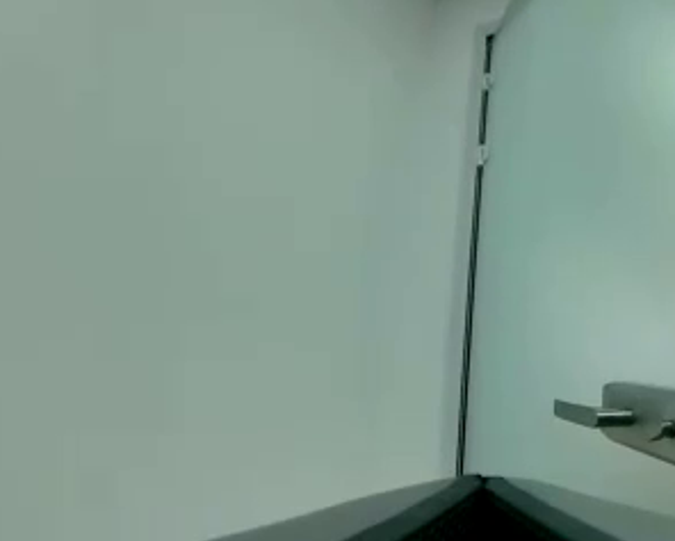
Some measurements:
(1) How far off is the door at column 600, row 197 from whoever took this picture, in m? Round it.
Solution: 0.74
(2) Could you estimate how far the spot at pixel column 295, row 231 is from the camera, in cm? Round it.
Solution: 89
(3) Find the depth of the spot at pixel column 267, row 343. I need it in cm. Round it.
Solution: 82
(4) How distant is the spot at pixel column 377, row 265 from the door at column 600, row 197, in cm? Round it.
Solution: 68
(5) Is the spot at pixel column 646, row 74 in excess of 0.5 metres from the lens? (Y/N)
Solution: Y.
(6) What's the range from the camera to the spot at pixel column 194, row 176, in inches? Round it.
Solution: 29
